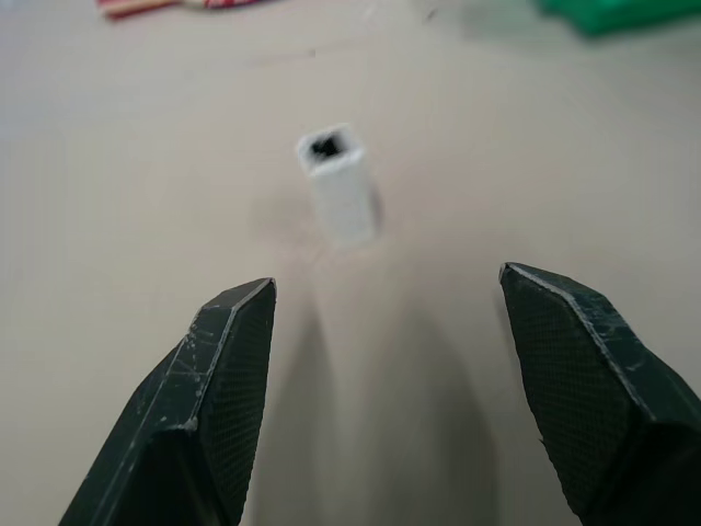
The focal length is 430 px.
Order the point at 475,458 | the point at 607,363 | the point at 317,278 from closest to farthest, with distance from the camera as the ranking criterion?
the point at 607,363, the point at 475,458, the point at 317,278

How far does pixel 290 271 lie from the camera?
0.14 meters

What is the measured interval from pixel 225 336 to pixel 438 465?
0.186 feet

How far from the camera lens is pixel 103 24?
0.41m

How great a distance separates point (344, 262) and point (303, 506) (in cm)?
7.1

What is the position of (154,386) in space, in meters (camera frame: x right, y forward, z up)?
(-0.028, 0.063, -0.018)

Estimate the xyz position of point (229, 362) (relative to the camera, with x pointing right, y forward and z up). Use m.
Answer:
(-0.019, 0.067, -0.015)

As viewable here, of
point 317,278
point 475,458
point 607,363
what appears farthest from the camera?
point 317,278

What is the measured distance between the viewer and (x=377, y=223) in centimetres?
14.7

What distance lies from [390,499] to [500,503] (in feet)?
0.07

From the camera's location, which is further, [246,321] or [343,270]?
[343,270]

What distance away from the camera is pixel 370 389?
0.11 m

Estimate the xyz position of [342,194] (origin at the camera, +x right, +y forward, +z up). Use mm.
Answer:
(-2, 126, 20)

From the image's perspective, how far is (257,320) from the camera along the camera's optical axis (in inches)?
3.33

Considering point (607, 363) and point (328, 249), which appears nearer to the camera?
point (607, 363)

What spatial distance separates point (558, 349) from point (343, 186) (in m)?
0.07

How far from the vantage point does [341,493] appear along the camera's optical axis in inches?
3.68

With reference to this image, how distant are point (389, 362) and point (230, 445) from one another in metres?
0.06

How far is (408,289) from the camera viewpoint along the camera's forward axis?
0.414ft

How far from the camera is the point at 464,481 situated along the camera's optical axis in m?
0.09

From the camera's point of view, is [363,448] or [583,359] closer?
[583,359]

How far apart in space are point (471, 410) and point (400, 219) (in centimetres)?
6.7

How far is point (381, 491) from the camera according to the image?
0.305ft
